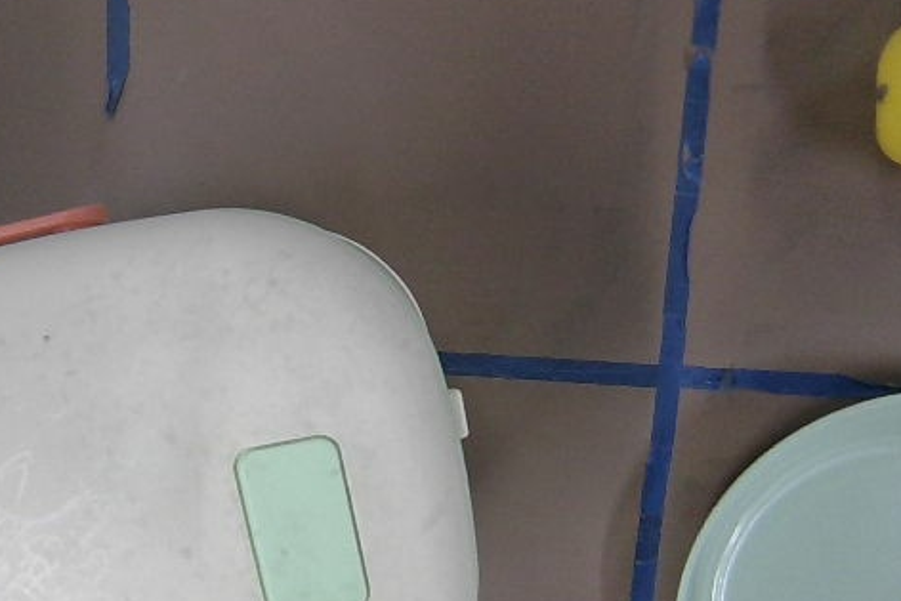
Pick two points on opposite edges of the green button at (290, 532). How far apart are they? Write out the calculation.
True size ≈ 2.6 cm
Endpoints: (251, 541), (353, 519)
Size in the image = √((353 - 251)² + (541 - 519)²) = 104 px
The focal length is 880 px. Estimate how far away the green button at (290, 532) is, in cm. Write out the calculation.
Depth = focal length · true size / size in the image = 880 · 2.6 / 104 = 22.0 cm
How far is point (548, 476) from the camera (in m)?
0.394
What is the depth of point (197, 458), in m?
0.212
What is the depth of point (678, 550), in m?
0.395
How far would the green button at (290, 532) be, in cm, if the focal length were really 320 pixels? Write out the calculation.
Depth = focal length · true size / size in the image = 320 · 2.6 / 104 = 8.0 cm
